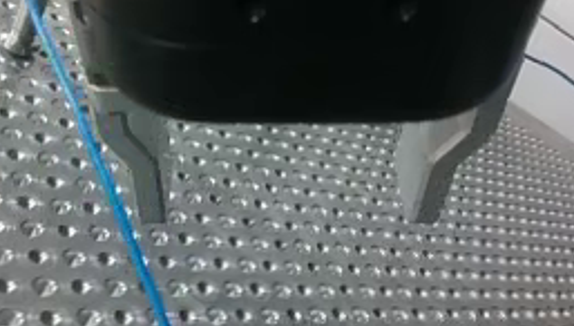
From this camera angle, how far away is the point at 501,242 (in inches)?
18.97

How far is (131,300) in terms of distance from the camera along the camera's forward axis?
0.261 metres

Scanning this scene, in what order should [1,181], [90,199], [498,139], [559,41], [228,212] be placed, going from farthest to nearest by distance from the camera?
[559,41]
[498,139]
[228,212]
[90,199]
[1,181]

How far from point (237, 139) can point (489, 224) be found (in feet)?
0.681

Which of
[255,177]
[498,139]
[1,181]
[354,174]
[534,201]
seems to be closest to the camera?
[1,181]

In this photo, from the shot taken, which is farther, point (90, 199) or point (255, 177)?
point (255, 177)

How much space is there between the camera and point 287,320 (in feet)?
0.986

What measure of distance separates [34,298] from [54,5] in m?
0.223

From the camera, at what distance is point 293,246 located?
1.132 ft

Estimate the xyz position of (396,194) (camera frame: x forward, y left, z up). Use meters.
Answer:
(0.451, -0.071, -0.021)

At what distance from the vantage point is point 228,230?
327 mm

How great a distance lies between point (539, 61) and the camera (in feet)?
3.882

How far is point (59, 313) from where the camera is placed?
0.779 feet

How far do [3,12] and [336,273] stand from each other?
0.753ft

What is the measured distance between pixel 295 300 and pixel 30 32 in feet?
0.624

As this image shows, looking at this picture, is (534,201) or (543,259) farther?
(534,201)

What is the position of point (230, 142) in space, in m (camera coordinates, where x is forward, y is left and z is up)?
(0.392, 0.032, 0.012)

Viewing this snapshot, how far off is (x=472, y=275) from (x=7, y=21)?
30.9 centimetres

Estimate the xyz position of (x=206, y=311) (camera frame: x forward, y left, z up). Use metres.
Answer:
(0.279, 0.033, -0.062)

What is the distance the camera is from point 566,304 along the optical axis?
1.515 feet

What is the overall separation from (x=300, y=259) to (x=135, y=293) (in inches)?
3.99

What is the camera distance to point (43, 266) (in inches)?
9.83

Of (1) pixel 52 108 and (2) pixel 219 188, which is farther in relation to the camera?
(2) pixel 219 188
